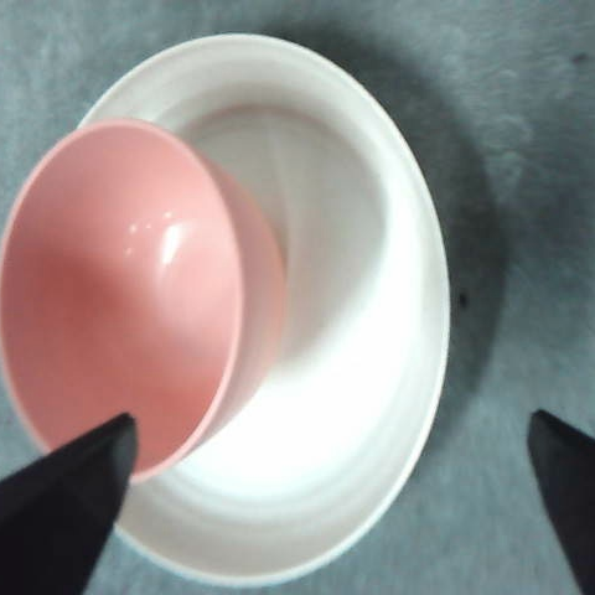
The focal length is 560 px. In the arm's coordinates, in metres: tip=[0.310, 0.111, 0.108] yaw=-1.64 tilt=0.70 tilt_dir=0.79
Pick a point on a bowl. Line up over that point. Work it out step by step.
Bowl: at (140, 282)
Going straight down, the gripper lands at: (430, 404)
Offset right in the image ≈ -0.138 m
Offset up in the image ≈ 0.044 m
Image right, in the arm's axes = (cos(yaw), sin(yaw)) = (cos(-1.64), sin(-1.64)) = (-0.069, -0.998)
Image up, in the arm's axes = (-sin(yaw), cos(yaw)) = (0.998, -0.069)
Move = offset right × image right + offset up × image up = -0.138 × (-0.069, -0.998) + 0.044 × (0.998, -0.069) = (0.053, 0.135) m
Target = tip + move = (0.310, 0.111) + (0.053, 0.135) = (0.363, 0.246) m
Length of the move = √(0.053² + 0.135²) = 0.145 m
Already lined up (within 0.02 m)? 0.145 ≥ 0.02, so no
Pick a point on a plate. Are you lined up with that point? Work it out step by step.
Plate: at (278, 495)
Going straight down, the gripper lands at: (430, 404)
Offset right in the image ≈ -0.068 m
Offset up in the image ≈ -0.041 m
Image right, in the arm's axes = (cos(yaw), sin(yaw)) = (cos(-1.64), sin(-1.64)) = (-0.069, -0.998)
Image up, in the arm's axes = (-sin(yaw), cos(yaw)) = (0.998, -0.069)
Move = offset right × image right + offset up × image up = -0.068 × (-0.069, -0.998) + (-0.041) × (0.998, -0.069) = (-0.036, 0.071) m
Target = tip + move = (0.310, 0.111) + (-0.036, 0.071) = (0.274, 0.182) m
Length of the move = √((-0.036)² + 0.071²) = 0.080 m
Lined up (within 0.02 m)? 0.080 ≥ 0.02, so no
